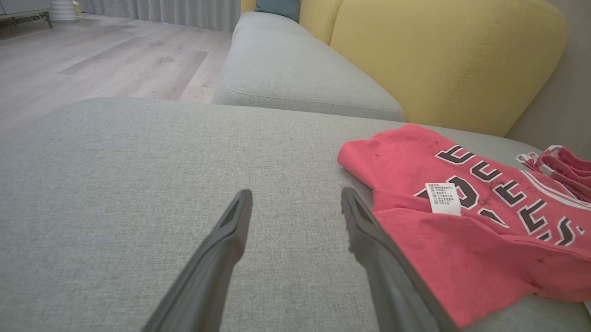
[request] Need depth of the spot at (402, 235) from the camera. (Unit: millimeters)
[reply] It's about 182 mm away.
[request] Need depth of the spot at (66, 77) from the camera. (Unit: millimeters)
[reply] It's about 1191 mm away.
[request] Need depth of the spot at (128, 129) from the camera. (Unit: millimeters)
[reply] It's about 279 mm away.
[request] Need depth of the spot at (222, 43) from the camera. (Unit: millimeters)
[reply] It's about 2436 mm away.
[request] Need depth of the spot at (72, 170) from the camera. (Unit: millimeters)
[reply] It's about 212 mm away.
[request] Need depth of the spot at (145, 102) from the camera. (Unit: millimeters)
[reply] It's about 357 mm away.
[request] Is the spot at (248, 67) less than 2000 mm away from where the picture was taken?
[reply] yes
